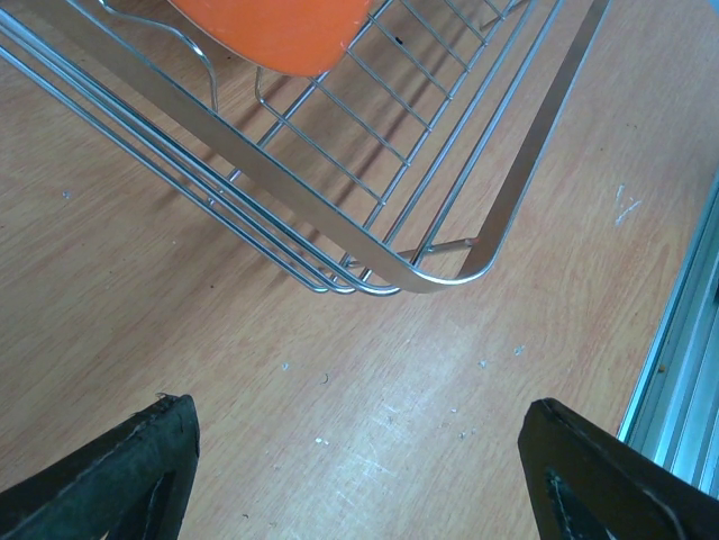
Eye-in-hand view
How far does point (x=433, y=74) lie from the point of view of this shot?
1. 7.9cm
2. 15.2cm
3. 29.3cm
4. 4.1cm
3.
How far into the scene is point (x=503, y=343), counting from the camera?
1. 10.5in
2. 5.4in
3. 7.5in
1.
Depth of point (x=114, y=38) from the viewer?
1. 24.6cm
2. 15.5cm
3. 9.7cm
3.
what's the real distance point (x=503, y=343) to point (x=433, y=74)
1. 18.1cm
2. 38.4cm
1.
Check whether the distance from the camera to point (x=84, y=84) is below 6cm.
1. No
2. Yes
1.
